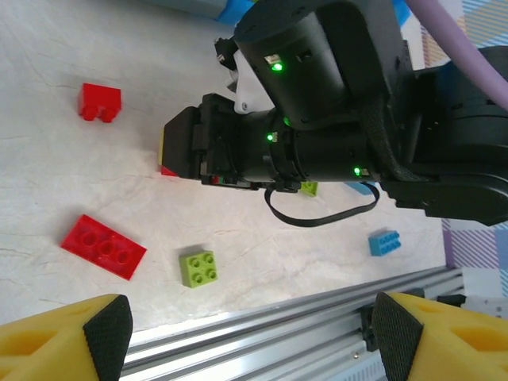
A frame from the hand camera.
Query: For my lab report, what is the width of the green brick at (198, 269)? (in mm) Digits only.
Result: 36
Query: Could you estimate how far the green brick at (198, 269) is from the camera? (in mm) Digits only.
Result: 319
